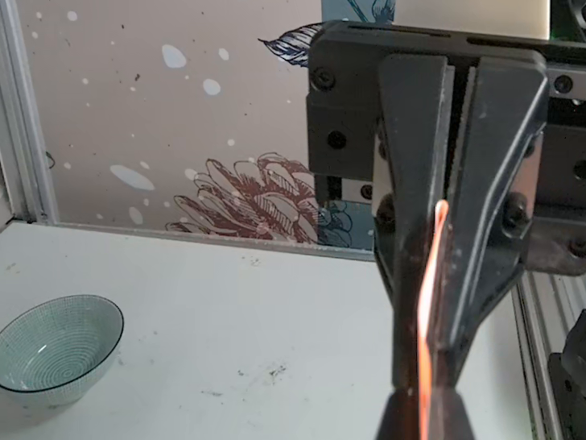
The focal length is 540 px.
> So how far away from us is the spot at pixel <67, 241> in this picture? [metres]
0.867
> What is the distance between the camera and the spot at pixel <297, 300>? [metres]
0.745
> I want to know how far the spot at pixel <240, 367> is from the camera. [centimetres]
67.3
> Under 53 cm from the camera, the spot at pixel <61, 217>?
No.
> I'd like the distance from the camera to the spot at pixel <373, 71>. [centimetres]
16.1
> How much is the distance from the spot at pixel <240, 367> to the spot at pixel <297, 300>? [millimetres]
109
